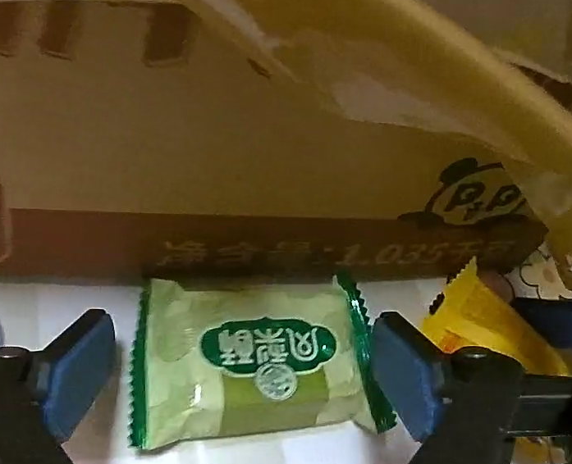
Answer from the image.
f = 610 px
I'd like the distance from the camera to the green snack at pixel 253,362. In mm, please.
=> 176
how far behind the spot at pixel 446,359, depth-wise, is the spot at pixel 246,348? In mm, please.
=> 72
Is the spot at pixel 308,338 farther from the camera than the spot at pixel 79,25, or is it the other way around?
=> spot at pixel 308,338
